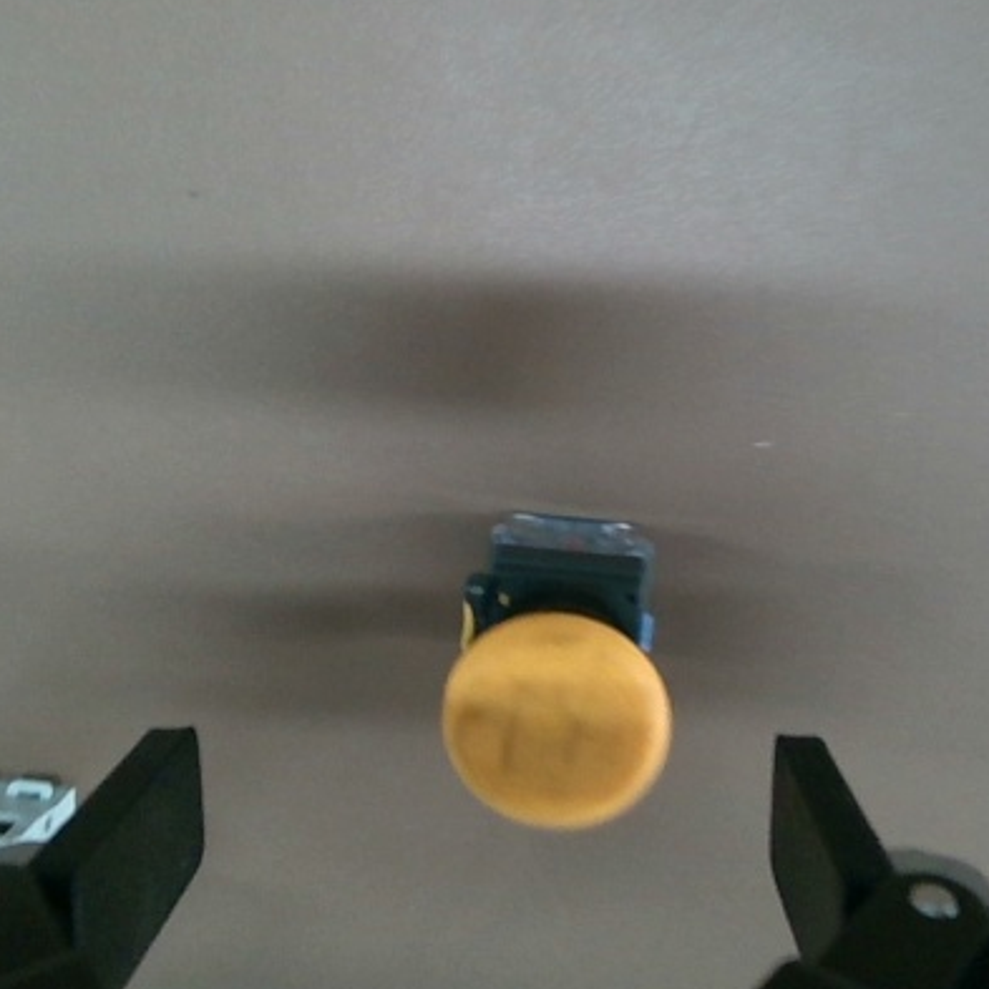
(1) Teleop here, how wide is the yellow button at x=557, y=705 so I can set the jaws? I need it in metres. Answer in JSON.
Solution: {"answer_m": 0.038}
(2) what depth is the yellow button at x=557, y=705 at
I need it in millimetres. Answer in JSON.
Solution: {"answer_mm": 162}
